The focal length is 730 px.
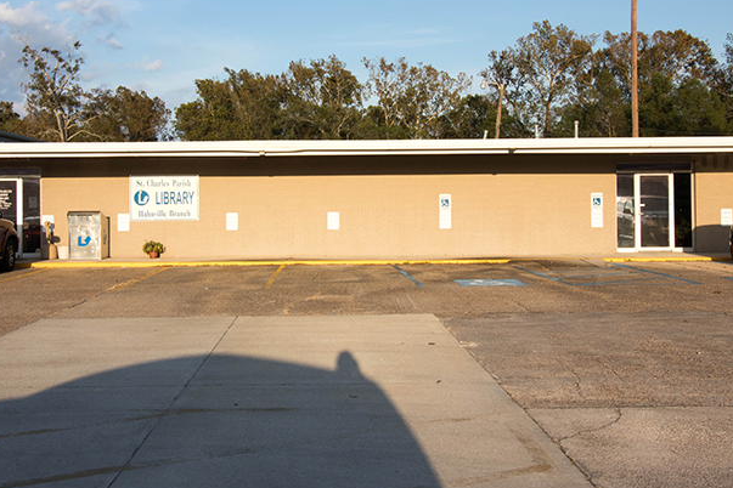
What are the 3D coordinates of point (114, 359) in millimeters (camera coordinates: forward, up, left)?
(7958, -1259, 2738)

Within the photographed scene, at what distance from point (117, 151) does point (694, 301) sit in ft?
46.9

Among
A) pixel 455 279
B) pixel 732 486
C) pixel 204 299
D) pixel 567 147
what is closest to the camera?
pixel 732 486

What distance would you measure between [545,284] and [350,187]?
8078 millimetres

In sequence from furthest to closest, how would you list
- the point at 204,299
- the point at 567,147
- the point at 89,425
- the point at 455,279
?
1. the point at 567,147
2. the point at 455,279
3. the point at 204,299
4. the point at 89,425

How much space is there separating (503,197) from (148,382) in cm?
1526

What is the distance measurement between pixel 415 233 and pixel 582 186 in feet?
16.1

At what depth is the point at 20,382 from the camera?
23.0 feet

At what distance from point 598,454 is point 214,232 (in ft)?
54.5

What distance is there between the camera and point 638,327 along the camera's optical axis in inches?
377

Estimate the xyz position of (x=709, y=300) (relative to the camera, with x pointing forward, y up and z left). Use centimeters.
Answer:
(1172, -87, -533)

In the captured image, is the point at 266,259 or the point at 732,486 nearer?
the point at 732,486

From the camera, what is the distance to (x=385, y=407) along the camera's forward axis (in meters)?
6.25

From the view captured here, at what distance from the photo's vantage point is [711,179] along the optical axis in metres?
20.9

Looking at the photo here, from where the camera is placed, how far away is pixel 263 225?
2054 cm

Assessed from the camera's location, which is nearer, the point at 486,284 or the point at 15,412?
the point at 15,412

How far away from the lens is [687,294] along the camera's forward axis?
40.8 ft

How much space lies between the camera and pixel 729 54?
54.4 meters

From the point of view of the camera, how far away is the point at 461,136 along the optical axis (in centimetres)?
5371

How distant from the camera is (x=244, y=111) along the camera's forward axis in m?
54.1

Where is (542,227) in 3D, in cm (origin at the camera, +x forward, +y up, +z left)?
(2083, 47, -493)

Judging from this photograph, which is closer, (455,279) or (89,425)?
(89,425)

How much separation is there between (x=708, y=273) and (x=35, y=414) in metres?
13.7
